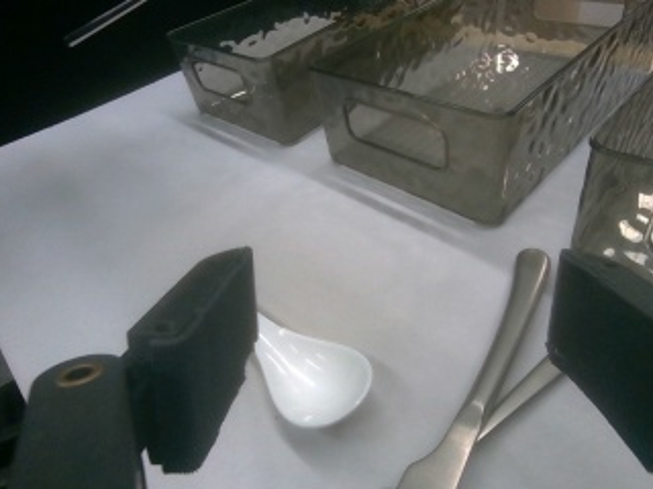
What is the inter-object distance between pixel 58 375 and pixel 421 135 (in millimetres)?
252

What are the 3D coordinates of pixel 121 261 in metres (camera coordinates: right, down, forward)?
(-0.138, 0.012, 0.313)

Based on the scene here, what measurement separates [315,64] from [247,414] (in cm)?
22.9

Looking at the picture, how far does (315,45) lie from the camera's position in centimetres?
35.4

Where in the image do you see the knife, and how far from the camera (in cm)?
(486, 398), 18.5 cm

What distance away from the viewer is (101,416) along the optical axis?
57mm

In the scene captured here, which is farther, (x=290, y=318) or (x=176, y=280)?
(x=176, y=280)

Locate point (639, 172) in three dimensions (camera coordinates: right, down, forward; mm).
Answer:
(130, -30, 173)

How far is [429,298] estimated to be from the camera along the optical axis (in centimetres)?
23.8

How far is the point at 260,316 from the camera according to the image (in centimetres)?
25.0

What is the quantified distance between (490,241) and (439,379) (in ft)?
0.322

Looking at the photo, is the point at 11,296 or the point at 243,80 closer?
the point at 11,296

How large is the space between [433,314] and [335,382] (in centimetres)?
6.2

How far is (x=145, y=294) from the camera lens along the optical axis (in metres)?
0.284

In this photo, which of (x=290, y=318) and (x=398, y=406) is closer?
(x=398, y=406)

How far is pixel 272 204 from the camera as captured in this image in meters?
0.328

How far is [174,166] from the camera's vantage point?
15.60 inches

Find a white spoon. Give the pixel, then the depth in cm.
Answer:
(313,377), 21.5 cm

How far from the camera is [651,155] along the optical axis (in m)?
0.278
